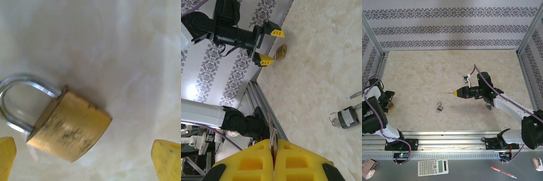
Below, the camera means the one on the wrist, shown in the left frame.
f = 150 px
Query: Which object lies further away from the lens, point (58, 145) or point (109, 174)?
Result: Point (109, 174).
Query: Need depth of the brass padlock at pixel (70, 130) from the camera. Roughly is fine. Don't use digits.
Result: Nine centimetres.
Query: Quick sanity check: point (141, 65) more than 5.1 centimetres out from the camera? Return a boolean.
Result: True
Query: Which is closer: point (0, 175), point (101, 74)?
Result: Point (0, 175).
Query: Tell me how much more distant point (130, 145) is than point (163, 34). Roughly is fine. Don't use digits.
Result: Four centimetres.
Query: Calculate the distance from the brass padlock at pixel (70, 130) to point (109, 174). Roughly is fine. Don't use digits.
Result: Eight centimetres.
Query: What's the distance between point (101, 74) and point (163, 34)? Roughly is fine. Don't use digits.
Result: Five centimetres.
